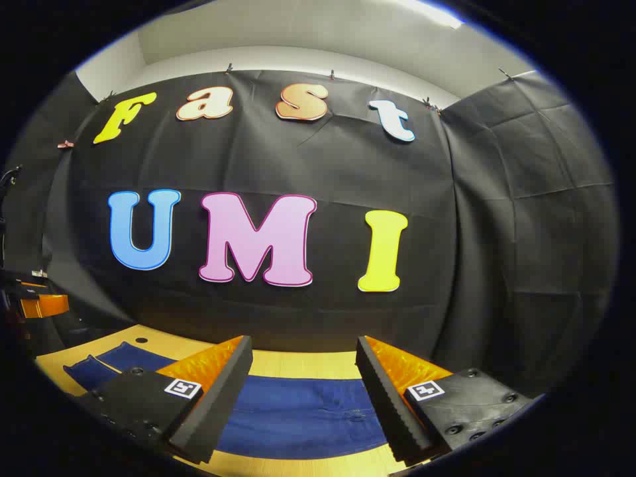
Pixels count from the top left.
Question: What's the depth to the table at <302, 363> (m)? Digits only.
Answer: 0.574

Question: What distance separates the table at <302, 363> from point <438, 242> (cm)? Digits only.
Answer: 69.2

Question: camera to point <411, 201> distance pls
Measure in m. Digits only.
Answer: 0.694

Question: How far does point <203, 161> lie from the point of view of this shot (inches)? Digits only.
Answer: 22.1

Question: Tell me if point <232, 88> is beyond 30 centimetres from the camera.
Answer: Yes

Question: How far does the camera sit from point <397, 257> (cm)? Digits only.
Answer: 68.7

